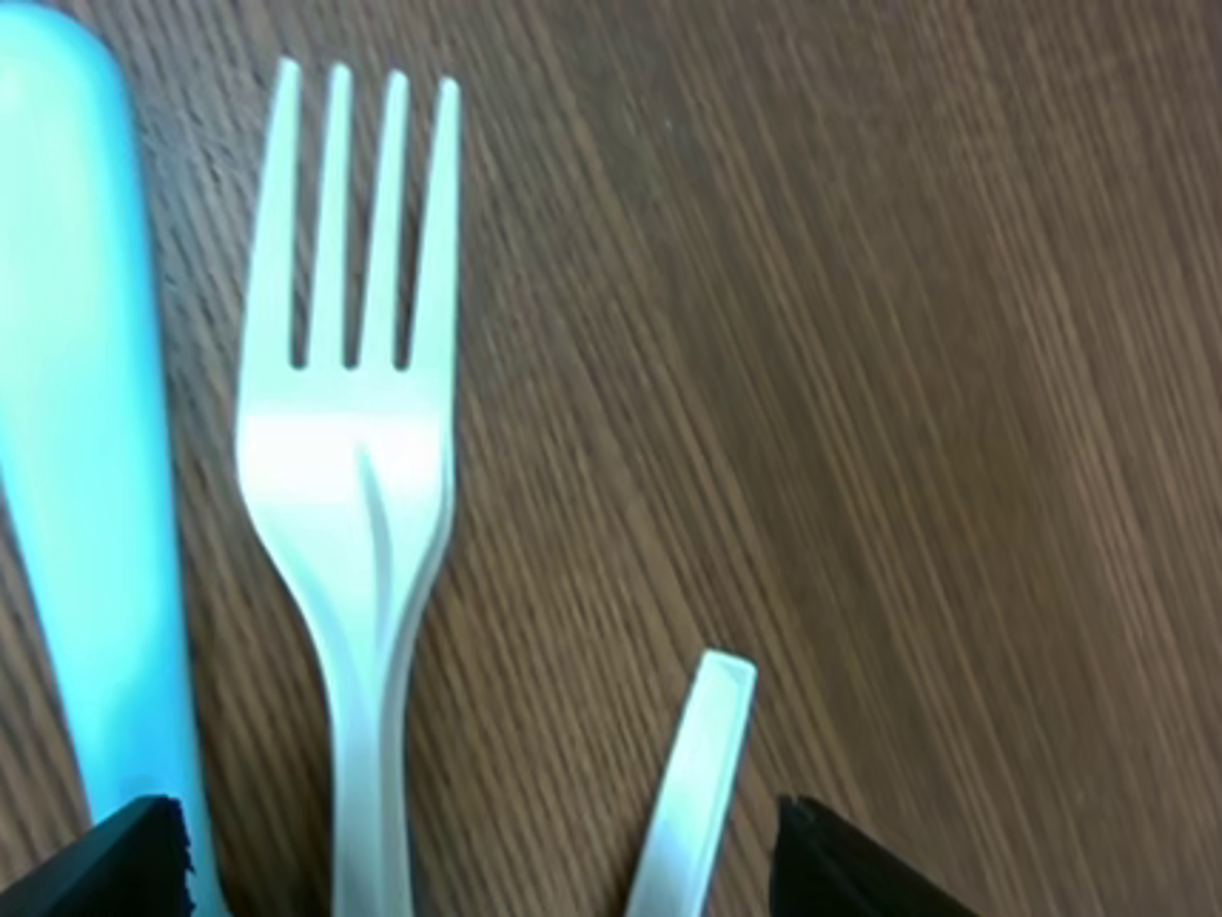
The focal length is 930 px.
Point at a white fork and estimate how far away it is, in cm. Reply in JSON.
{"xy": [343, 425], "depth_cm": 11.1}
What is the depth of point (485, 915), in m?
0.123
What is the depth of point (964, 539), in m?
0.150
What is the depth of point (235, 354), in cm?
11.3
